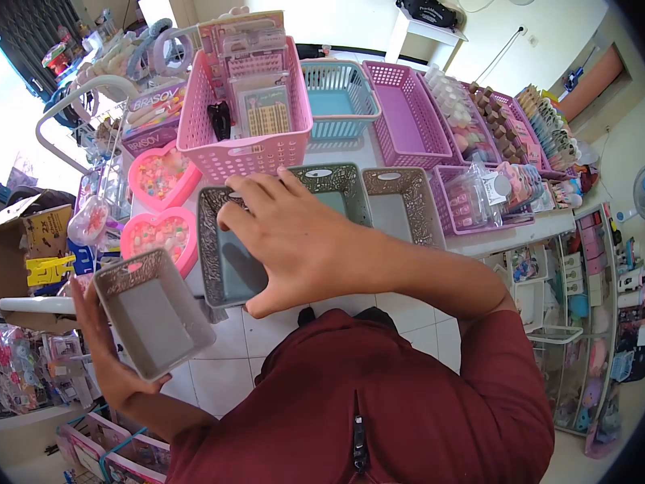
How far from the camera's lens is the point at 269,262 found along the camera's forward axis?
20.0 centimetres

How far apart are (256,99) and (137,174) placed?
25.6 centimetres

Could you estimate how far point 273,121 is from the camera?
373 mm

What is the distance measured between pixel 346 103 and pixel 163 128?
0.354 meters

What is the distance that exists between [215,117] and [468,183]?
0.456 metres

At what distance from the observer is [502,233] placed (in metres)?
0.424

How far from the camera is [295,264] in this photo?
0.192 metres

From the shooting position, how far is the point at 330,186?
38.5 cm

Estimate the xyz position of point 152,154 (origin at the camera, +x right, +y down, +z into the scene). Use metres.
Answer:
(-0.308, -0.160, 0.356)

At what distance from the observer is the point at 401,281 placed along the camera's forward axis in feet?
0.652

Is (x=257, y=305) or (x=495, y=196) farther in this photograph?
(x=495, y=196)

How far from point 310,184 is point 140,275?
11.14 inches

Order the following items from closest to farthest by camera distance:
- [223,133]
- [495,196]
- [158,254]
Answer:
[158,254] → [495,196] → [223,133]

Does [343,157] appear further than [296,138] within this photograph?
Yes

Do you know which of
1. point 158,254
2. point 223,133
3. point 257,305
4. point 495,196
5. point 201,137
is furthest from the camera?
point 223,133

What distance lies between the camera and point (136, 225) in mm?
330

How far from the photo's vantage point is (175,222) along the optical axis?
346mm

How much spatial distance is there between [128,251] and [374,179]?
416 mm

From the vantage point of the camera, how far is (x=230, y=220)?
0.213 metres

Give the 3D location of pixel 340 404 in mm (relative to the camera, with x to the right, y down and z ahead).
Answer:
(23, 173, 223)

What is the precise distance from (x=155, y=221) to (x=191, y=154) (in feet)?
0.445

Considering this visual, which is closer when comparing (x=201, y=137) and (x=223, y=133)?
(x=201, y=137)

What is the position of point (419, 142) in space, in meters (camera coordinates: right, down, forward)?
(0.201, -0.200, 0.452)
